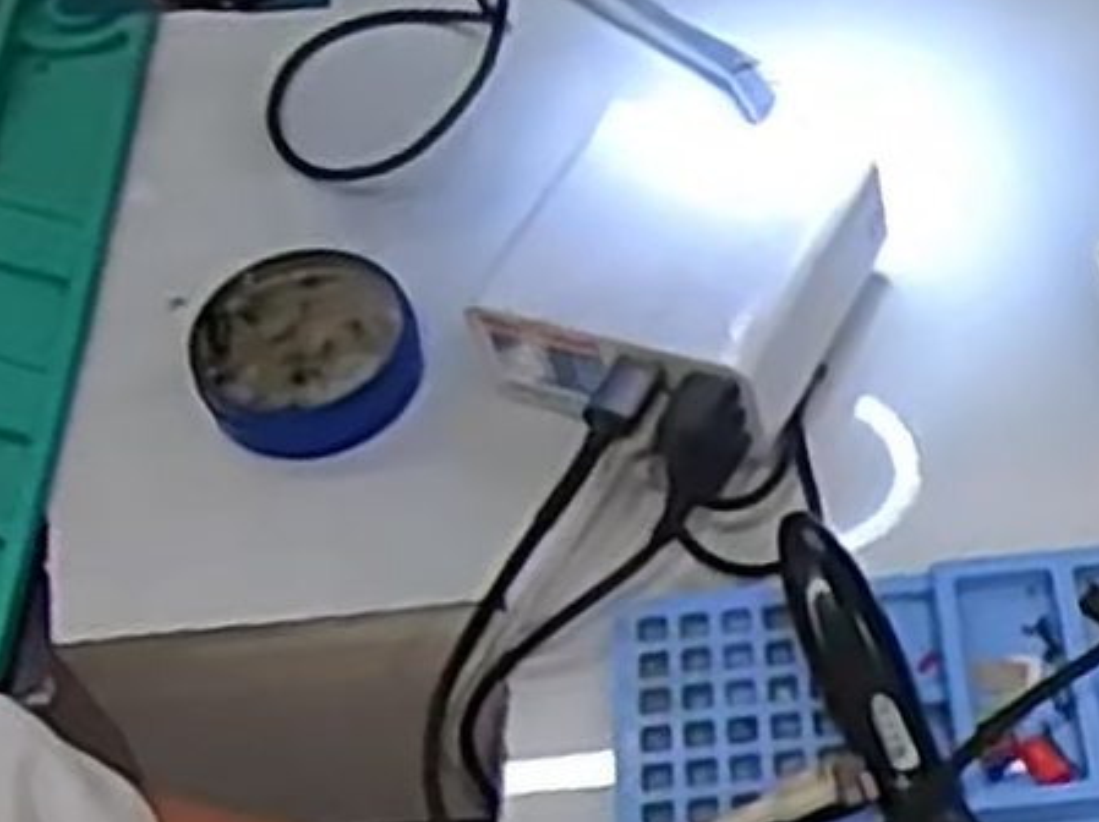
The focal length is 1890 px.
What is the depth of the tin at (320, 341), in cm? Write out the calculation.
Endpoints: (188, 353), (424, 355)
Physical size ~ 6.8 cm
Size in pixels = sqrt((424 - 188)**2 + (355 - 353)**2) = 236 px
Distance from the camera = focal length * physical size / size in pixels = 1890 * 6.8 / 236 = 54.5 cm
